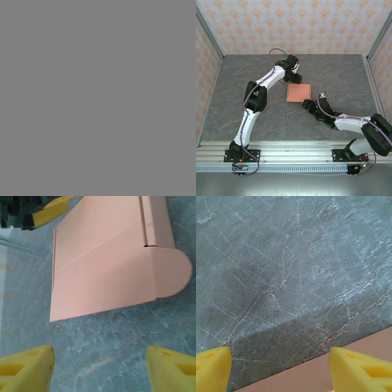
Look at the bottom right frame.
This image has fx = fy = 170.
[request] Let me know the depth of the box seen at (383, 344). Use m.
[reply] 0.13 m from the camera.
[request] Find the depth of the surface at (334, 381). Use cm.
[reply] 9 cm from the camera.
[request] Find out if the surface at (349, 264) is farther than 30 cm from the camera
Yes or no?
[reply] No.
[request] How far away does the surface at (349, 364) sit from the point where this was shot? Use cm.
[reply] Approximately 7 cm.
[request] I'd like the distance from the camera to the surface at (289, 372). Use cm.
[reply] Depth: 12 cm.
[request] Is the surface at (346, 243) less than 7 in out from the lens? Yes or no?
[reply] Yes.
